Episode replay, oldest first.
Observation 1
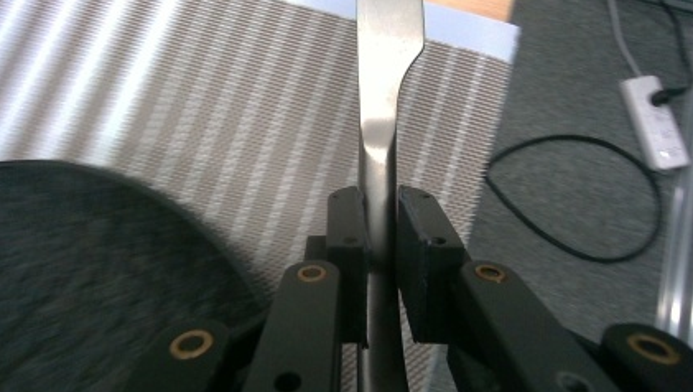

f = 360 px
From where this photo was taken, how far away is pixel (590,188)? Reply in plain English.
0.874 m or so.
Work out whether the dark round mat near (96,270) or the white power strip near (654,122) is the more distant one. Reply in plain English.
I think the white power strip.
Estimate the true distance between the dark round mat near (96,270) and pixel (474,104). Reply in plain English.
I'd say 0.165 m.
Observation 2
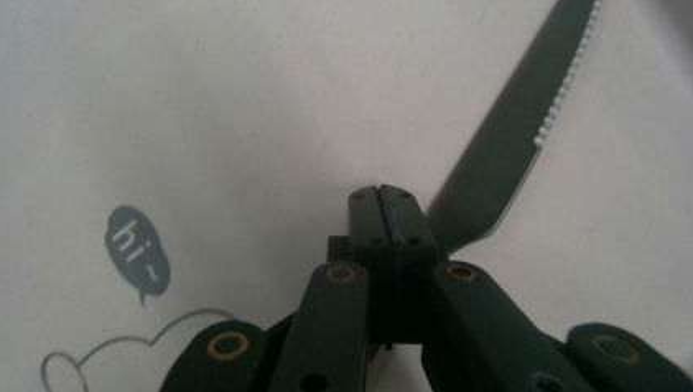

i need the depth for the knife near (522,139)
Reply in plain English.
I'd estimate 0.108 m.
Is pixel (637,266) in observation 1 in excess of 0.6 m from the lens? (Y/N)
Y
